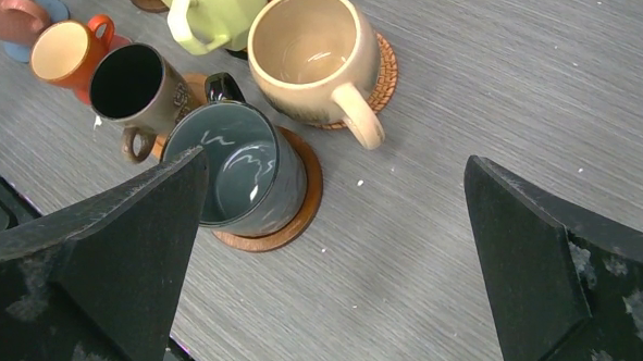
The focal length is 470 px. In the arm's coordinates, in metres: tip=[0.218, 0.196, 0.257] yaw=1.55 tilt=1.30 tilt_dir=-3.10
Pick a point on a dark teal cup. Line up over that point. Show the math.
Dark teal cup: pixel (231, 145)
Spot straight below the gripper: (404, 255)
Offset right in the image ~ -0.123 m
Offset up in the image ~ 0.076 m
Image right, in the arm's axes = (cos(yaw), sin(yaw)) = (cos(1.55), sin(1.55)) = (0.021, 1.000)
Image up, in the arm's axes = (-sin(yaw), cos(yaw)) = (-1.000, 0.021)
Move = offset right * image right + offset up * image up = -0.123 * (0.021, 1.000) + 0.076 * (-1.000, 0.021) = (-0.079, -0.121) m
New position = tip + move = (0.218, 0.196) + (-0.079, -0.121) = (0.139, 0.075) m
Length of the move = sqrt((-0.079)**2 + (-0.121)**2) = 0.145 m
Lined up before the move (within 0.02 m)? 0.145 >= 0.02, so no
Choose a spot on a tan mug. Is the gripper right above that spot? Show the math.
Tan mug: pixel (313, 49)
Spot straight below the gripper: (404, 255)
Offset right in the image ~ -0.068 m
Offset up in the image ~ 0.173 m
Image right, in the arm's axes = (cos(yaw), sin(yaw)) = (cos(1.55), sin(1.55)) = (0.021, 1.000)
Image up, in the arm's axes = (-sin(yaw), cos(yaw)) = (-1.000, 0.021)
Move = offset right * image right + offset up * image up = -0.068 * (0.021, 1.000) + 0.173 * (-1.000, 0.021) = (-0.174, -0.064) m
New position = tip + move = (0.218, 0.196) + (-0.174, -0.064) = (0.044, 0.132) m
Length of the move = sqrt((-0.174)**2 + (-0.064)**2) = 0.185 m
Lined up (within 0.02 m)? 0.185 >= 0.02, so no
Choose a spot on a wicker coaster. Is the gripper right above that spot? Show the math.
Wicker coaster: pixel (256, 245)
Spot straight below the gripper: (404, 255)
Offset right in the image ~ -0.119 m
Offset up in the image ~ 0.010 m
Image right, in the arm's axes = (cos(yaw), sin(yaw)) = (cos(1.55), sin(1.55)) = (0.021, 1.000)
Image up, in the arm's axes = (-sin(yaw), cos(yaw)) = (-1.000, 0.021)
Move = offset right * image right + offset up * image up = -0.119 * (0.021, 1.000) + 0.010 * (-1.000, 0.021) = (-0.012, -0.119) m
New position = tip + move = (0.218, 0.196) + (-0.012, -0.119) = (0.206, 0.077) m
Length of the move = sqrt((-0.012)**2 + (-0.119)**2) = 0.120 m
Lined up (within 0.02 m)? 0.120 >= 0.02, so no
